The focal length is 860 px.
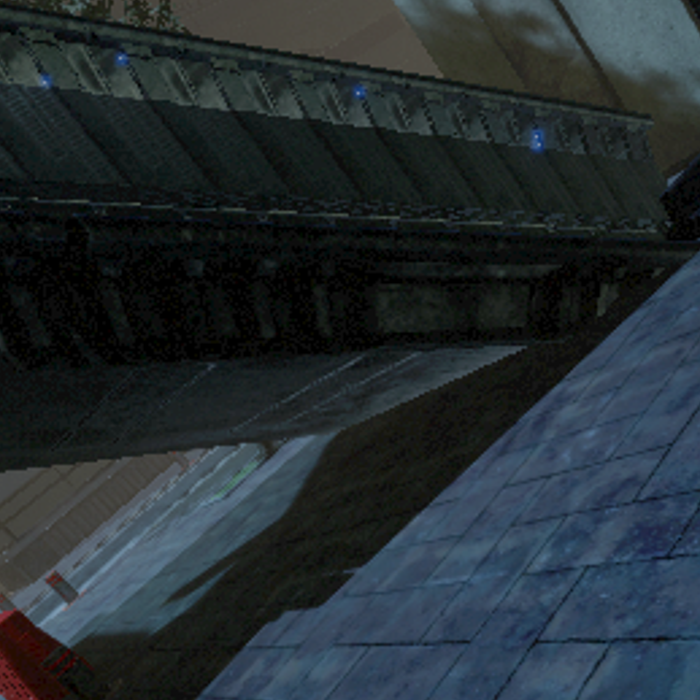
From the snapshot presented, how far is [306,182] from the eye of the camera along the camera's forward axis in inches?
218

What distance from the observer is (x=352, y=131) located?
586 cm

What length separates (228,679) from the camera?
521 cm

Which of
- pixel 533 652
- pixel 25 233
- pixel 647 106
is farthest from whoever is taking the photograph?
pixel 647 106

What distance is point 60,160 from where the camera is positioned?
483cm

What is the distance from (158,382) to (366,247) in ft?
6.69

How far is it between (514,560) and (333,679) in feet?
3.61

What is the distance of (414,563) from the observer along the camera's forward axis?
4770 mm

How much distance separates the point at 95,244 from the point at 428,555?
7.62 feet

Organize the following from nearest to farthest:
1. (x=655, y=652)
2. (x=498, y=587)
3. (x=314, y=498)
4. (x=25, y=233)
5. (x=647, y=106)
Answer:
1. (x=655, y=652)
2. (x=498, y=587)
3. (x=25, y=233)
4. (x=314, y=498)
5. (x=647, y=106)

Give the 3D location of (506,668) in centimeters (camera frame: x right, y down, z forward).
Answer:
(60, 122, 311)

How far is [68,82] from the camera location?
4951mm

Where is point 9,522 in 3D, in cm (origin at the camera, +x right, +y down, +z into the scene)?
(-854, 455, 2236)

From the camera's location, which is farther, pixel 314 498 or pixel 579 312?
pixel 314 498

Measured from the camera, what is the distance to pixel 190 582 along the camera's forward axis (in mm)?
8615

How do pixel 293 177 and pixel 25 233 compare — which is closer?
pixel 25 233

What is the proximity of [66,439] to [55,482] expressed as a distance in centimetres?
1668

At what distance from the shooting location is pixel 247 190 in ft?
17.5

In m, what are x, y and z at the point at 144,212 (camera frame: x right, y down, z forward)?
(-1.04, -0.67, 4.82)

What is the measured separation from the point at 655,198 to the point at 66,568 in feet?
52.2

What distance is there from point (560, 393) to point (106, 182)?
9.87 feet

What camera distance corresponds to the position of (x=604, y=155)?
708 cm

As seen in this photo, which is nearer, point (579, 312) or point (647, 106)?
point (579, 312)
